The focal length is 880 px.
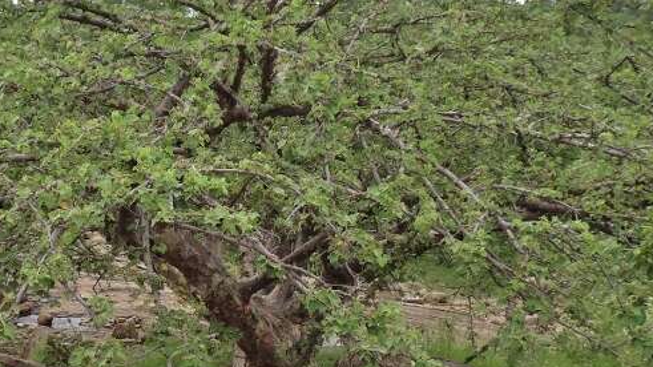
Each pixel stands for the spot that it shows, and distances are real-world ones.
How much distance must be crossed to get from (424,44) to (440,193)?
1.07 m

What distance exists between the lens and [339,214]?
11.1 feet

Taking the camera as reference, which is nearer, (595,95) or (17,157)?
(17,157)

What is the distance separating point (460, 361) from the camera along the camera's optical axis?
7.37 metres

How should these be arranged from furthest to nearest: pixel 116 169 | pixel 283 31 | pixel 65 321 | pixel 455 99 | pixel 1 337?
pixel 65 321, pixel 455 99, pixel 283 31, pixel 116 169, pixel 1 337

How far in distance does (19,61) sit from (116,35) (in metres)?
0.67

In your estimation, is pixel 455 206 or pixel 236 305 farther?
pixel 236 305

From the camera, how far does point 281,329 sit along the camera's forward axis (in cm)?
596

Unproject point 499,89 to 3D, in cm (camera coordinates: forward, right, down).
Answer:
(539, 102, -56)

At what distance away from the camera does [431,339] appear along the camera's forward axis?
789cm

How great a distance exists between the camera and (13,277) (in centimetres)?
350

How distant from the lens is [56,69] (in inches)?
151

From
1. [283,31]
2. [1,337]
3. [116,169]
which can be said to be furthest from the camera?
[283,31]

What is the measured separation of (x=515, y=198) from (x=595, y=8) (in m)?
1.61

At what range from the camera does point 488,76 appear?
508 cm

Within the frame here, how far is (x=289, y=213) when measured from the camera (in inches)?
145

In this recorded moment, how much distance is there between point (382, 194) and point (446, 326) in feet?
15.0

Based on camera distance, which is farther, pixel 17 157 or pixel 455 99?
pixel 455 99

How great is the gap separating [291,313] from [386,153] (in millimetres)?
2398

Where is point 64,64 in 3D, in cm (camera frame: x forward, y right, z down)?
(381, -117, -53)

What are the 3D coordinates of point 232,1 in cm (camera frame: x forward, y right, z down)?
(521, -57, -109)

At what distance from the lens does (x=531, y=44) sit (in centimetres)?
581

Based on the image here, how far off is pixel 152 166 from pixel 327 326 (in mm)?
936
